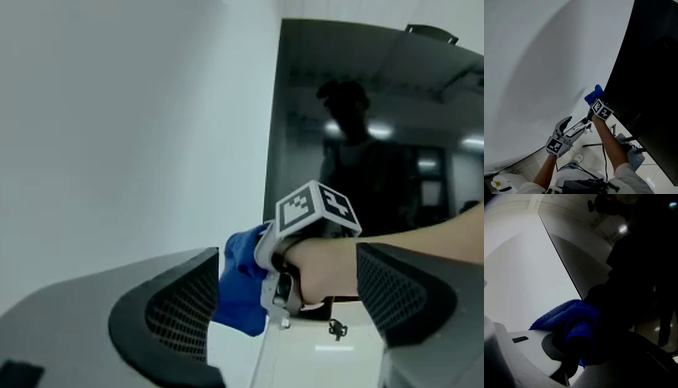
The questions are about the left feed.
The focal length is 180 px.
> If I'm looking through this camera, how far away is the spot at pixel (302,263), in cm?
18.7
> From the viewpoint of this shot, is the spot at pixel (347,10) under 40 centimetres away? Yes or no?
no
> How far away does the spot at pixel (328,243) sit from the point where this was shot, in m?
0.180
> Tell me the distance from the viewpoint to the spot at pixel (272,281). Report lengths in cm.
20.9
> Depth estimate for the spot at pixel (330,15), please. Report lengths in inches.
40.8
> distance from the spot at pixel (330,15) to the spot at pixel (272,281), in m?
1.999
